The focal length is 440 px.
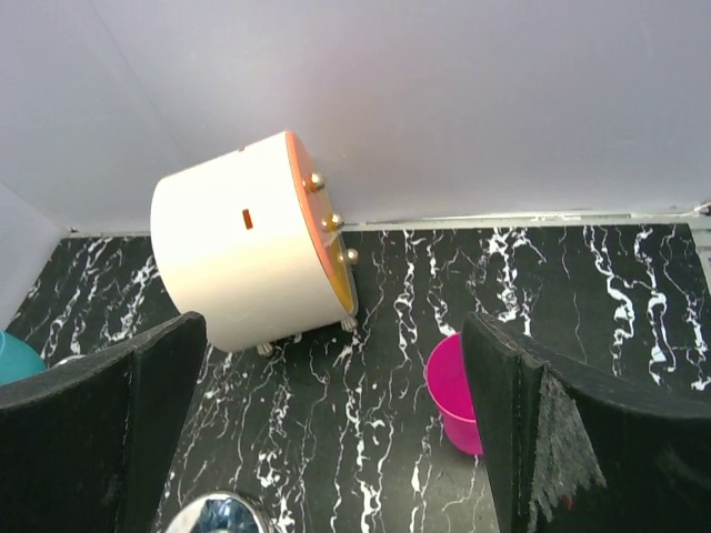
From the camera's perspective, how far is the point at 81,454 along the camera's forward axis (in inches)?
3.08

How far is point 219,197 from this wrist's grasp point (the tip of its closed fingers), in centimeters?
35.1

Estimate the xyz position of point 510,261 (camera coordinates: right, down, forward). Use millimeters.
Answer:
(219, -13, 621)

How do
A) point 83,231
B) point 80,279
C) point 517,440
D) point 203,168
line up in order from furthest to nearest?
1. point 83,231
2. point 80,279
3. point 203,168
4. point 517,440

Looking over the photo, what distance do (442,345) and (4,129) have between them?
76.1 centimetres

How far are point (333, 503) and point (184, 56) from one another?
0.571 meters

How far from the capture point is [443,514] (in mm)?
470

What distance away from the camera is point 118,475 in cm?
9.1

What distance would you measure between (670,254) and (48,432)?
68.4cm

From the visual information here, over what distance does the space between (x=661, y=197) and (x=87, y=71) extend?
0.809 metres

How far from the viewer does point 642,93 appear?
1.619 ft

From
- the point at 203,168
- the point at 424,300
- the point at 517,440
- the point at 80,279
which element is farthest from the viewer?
the point at 80,279

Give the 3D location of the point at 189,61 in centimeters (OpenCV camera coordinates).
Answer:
(-21.1, -26.4, 54.7)

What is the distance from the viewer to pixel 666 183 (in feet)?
1.937

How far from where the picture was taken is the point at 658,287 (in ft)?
1.808

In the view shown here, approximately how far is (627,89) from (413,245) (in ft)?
1.090

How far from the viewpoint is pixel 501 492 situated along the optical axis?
11.3cm

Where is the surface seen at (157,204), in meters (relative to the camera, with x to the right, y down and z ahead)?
(-0.218, -0.072, 0.476)

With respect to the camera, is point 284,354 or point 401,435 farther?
point 284,354

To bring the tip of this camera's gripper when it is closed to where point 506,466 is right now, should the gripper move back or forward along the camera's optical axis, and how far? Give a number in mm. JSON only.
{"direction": "back", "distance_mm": 40}

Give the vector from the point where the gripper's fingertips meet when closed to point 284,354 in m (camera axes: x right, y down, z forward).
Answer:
(-0.093, 0.103, 0.473)

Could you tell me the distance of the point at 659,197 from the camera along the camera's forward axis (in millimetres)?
609

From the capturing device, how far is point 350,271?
0.612 m

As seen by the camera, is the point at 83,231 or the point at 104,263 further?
the point at 83,231

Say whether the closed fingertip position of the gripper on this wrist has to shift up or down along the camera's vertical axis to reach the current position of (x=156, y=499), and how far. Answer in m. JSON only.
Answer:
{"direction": "down", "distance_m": 0.042}

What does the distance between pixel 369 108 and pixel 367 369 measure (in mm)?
342
